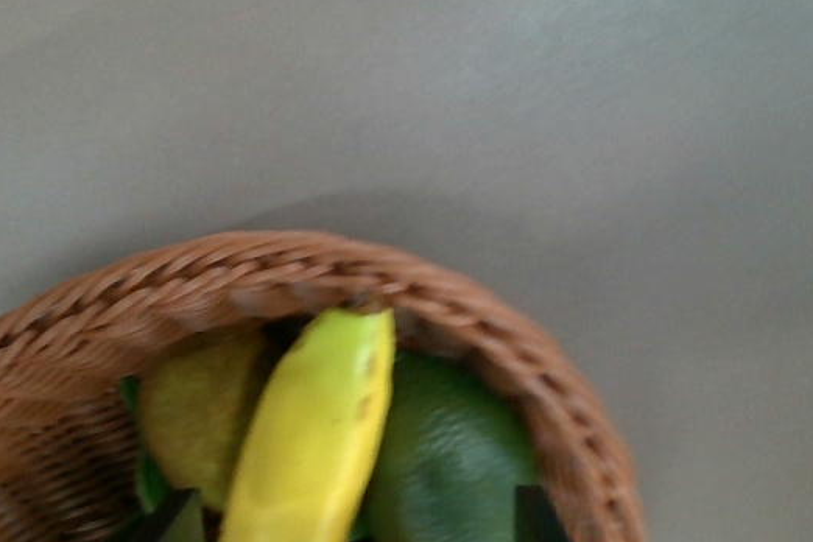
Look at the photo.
The in-plane displacement between the gripper axis and the banana amounts to 1.3 centimeters to the left and 1.6 centimeters up.
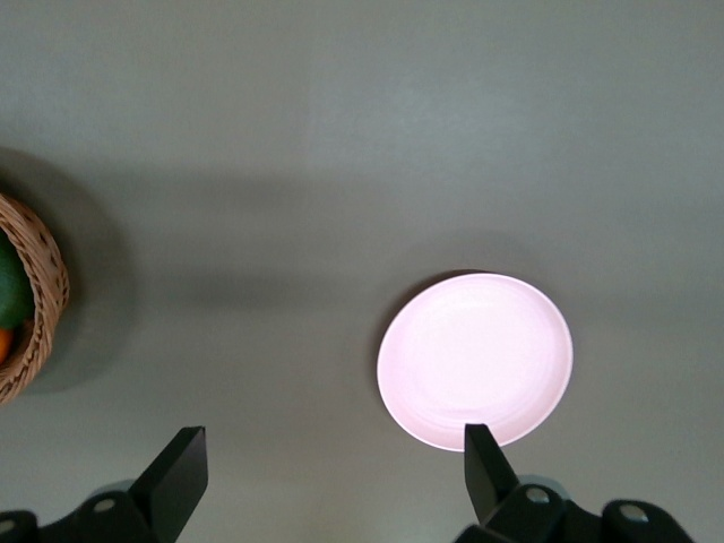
The in-plane displacement between the gripper axis and the wicker basket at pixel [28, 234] amounts to 25.6 centimeters to the left and 6.9 centimeters up.
